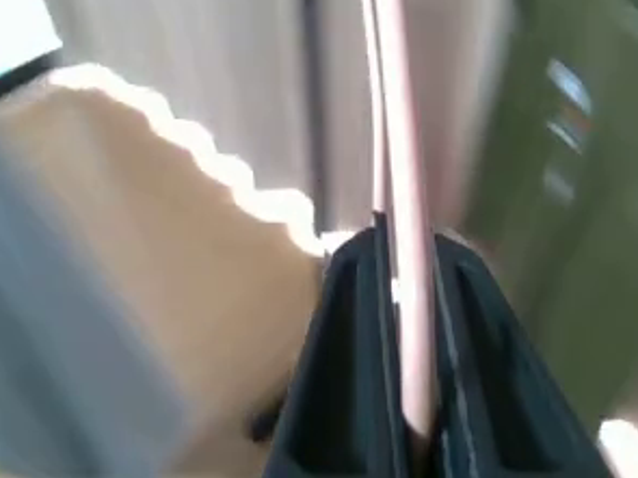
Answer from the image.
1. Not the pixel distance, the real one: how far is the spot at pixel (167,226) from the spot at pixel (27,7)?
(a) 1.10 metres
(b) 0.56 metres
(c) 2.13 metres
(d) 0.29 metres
(b) 0.56 metres
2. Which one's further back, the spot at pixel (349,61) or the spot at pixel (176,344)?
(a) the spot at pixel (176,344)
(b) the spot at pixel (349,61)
(a) the spot at pixel (176,344)
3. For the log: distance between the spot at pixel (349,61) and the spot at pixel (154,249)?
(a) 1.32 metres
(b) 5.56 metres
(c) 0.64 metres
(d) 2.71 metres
(c) 0.64 metres
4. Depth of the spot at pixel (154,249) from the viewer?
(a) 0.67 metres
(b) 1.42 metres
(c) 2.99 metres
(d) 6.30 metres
(b) 1.42 metres
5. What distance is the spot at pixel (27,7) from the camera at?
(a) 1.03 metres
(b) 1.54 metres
(b) 1.54 metres
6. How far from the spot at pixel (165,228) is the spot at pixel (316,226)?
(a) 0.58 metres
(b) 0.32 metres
(b) 0.32 metres
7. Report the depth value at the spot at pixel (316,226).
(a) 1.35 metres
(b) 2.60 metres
(a) 1.35 metres
